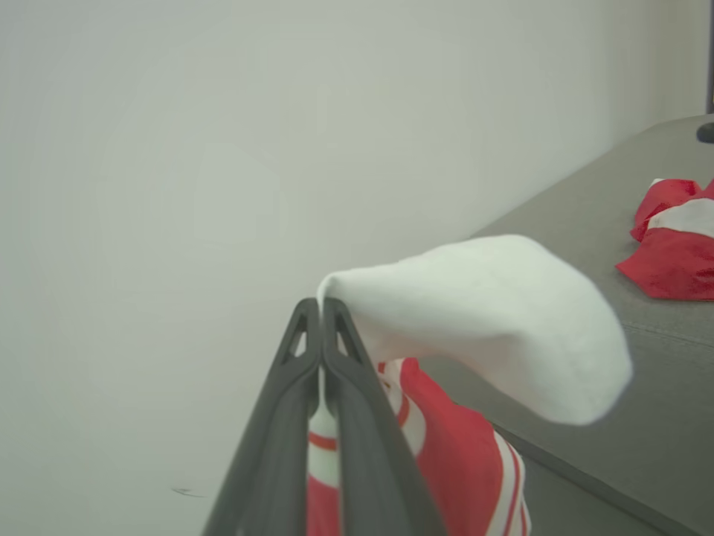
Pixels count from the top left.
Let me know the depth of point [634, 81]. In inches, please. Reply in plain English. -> Close to 39.0 in.
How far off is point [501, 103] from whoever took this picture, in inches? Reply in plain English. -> I'd say 28.2 in.
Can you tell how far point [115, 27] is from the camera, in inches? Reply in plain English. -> 13.7 in or so.
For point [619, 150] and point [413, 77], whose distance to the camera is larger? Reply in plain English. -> Point [619, 150] is further away.
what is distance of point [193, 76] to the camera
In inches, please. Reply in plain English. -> Maybe 15.9 in.
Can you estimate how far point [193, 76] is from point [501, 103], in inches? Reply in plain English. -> About 22.5 in.
